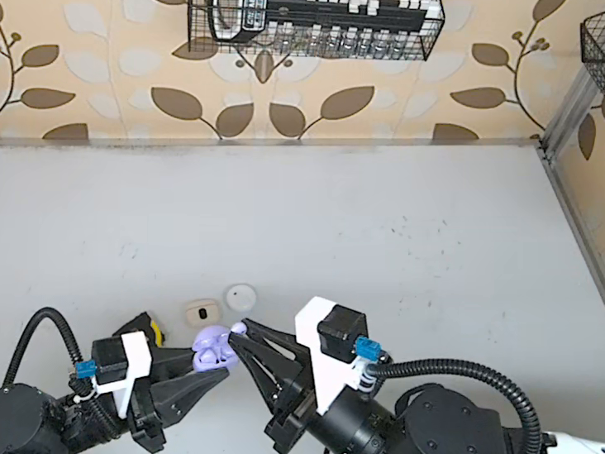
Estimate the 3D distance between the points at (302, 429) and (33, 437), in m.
0.23
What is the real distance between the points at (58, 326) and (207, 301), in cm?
45.2
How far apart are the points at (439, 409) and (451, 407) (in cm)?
1.0
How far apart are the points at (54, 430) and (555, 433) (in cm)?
41.8
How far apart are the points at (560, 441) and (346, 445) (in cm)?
16.6
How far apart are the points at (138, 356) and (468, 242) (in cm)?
74.8
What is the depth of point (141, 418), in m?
0.56
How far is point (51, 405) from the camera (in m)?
0.54
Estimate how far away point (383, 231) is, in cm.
109.3
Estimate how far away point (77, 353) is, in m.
0.54
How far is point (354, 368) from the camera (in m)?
0.46
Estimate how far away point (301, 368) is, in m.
0.52
